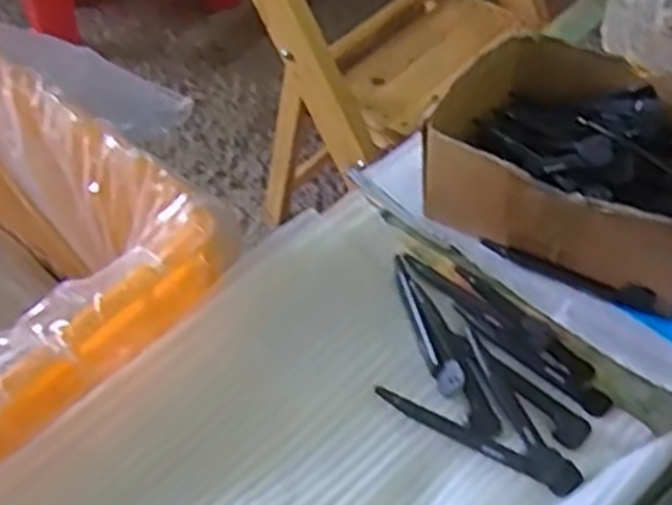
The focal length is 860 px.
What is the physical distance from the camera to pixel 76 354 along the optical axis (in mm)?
432

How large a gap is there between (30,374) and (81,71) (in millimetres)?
370

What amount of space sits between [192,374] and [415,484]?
0.400ft

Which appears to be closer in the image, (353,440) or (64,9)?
(353,440)

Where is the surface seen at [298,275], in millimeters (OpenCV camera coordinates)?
(-20, 13, 470)

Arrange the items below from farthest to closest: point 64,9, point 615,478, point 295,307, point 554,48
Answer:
point 64,9, point 554,48, point 295,307, point 615,478

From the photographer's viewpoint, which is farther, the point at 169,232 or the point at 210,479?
the point at 169,232

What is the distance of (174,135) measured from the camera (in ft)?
4.229

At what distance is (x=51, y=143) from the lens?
0.536m

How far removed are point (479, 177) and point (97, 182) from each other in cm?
22.1

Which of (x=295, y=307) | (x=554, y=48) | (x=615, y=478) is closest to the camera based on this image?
(x=615, y=478)

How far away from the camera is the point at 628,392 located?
1.431ft

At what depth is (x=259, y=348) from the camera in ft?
1.459

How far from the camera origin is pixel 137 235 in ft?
1.612

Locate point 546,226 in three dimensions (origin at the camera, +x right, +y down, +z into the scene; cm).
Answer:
(11.2, -1.4, 45.5)

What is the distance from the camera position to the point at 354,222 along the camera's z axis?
0.498 m

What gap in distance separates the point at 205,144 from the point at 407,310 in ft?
2.896

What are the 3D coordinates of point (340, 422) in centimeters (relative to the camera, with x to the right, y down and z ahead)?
(0.2, 8.4, 42.5)

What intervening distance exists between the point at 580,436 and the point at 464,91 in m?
0.204

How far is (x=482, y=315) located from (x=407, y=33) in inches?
26.92

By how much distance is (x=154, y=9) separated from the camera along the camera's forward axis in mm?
1495

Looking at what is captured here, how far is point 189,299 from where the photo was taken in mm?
461

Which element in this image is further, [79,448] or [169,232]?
[169,232]
